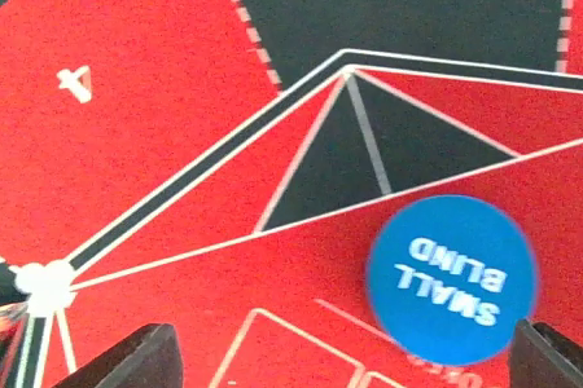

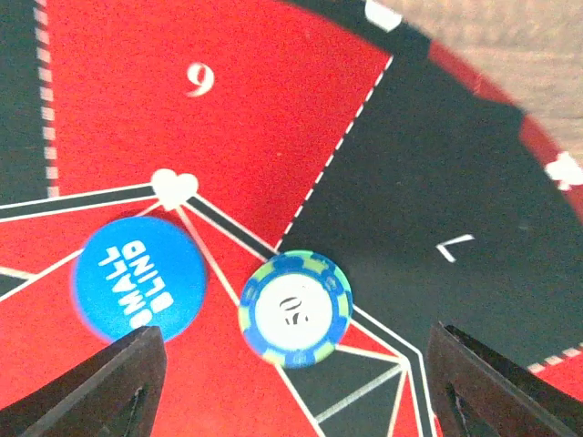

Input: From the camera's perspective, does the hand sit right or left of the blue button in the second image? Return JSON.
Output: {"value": "right"}
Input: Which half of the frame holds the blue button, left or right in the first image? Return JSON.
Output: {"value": "right"}
